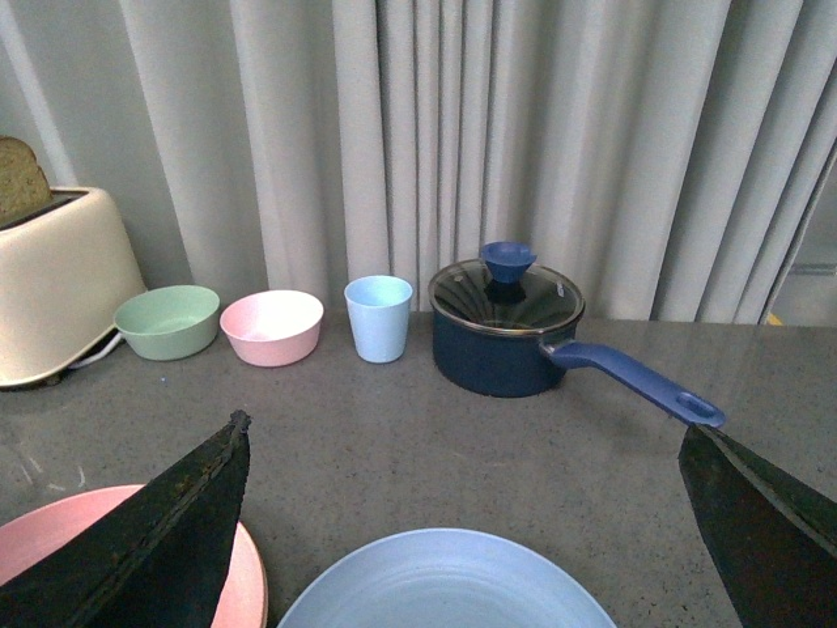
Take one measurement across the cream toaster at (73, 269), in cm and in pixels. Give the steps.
Real size ≈ 20.6 cm
Edges: (73, 189), (73, 361)
Size in the image = 361 - 189 = 172 px
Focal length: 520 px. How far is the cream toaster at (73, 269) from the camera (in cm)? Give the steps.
Depth = focal length · real size / size in the image = 520 · 20.6 / 172 = 62.3 cm
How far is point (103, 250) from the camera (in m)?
0.617
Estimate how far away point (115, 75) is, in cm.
59.4
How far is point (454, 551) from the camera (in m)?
0.366
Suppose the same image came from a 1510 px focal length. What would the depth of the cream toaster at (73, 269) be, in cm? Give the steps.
Depth = focal length · real size / size in the image = 1510 · 20.6 / 172 = 180.8 cm
